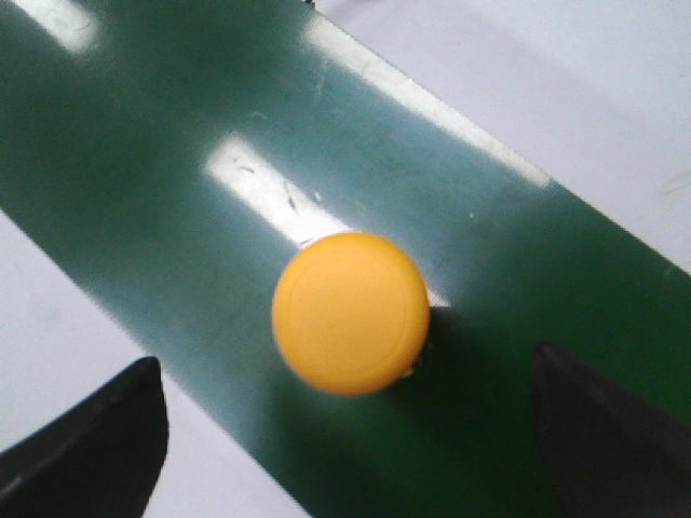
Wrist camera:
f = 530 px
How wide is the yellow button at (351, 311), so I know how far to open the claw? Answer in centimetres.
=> 4 cm, roughly.
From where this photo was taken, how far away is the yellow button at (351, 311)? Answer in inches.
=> Around 5 in.
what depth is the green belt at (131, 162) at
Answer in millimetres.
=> Its depth is about 222 mm.
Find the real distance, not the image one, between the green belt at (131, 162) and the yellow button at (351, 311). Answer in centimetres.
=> That's roughly 14 cm.
